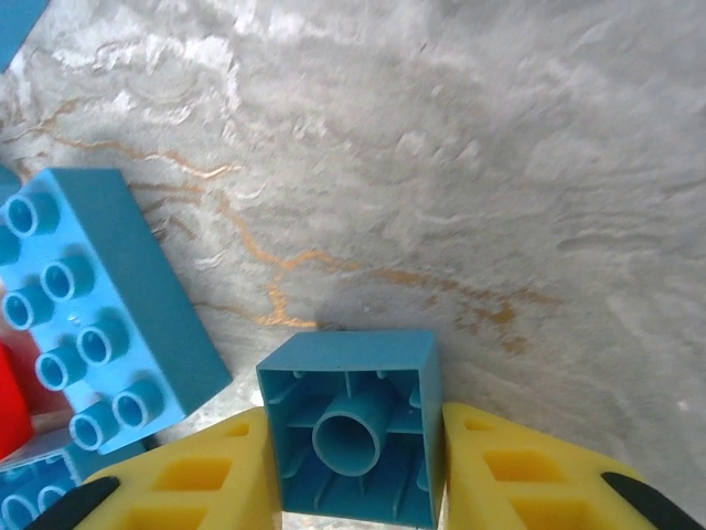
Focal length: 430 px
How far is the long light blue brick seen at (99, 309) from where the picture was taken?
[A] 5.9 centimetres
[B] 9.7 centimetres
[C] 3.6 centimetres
B
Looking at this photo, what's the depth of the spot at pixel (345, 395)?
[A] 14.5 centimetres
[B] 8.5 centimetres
B
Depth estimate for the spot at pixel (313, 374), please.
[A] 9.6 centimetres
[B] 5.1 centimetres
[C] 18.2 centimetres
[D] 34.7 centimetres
A
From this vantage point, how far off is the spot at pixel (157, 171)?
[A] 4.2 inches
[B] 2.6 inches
A
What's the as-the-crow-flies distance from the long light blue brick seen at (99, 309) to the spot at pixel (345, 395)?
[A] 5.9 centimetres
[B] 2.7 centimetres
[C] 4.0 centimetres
A
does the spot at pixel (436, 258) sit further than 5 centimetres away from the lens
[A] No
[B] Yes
B
